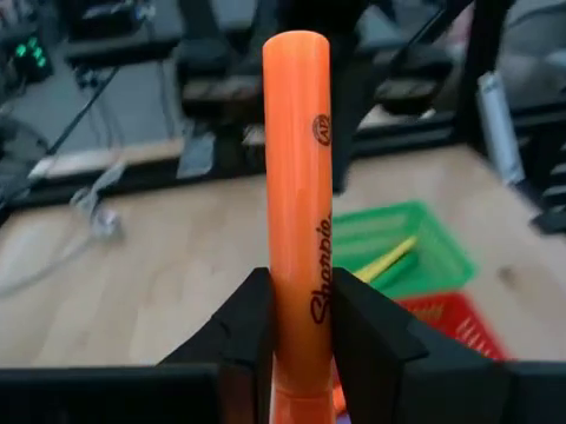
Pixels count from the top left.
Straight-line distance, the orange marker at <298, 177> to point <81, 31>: 0.982 meters.
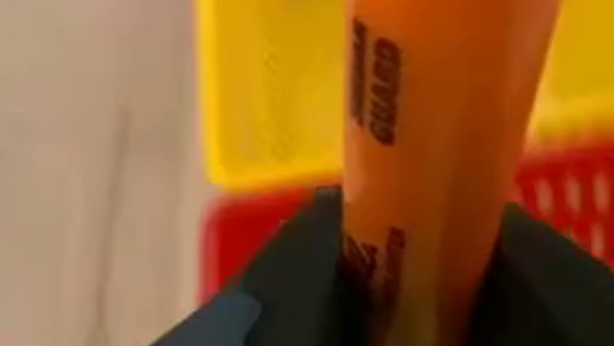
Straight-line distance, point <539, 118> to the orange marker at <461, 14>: 0.128 meters.
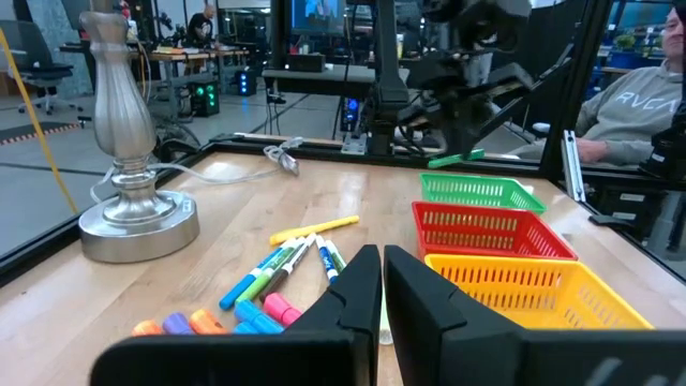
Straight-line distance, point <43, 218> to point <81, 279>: 2.448 meters.
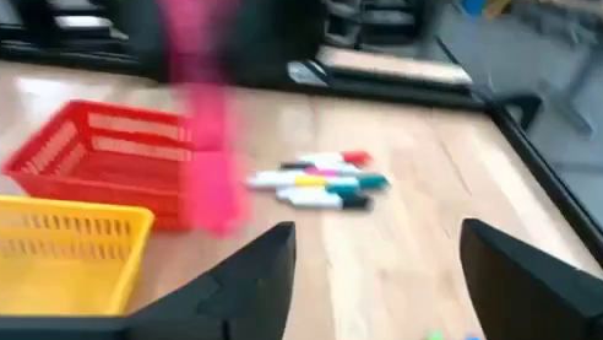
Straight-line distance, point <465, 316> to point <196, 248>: 0.239 meters.
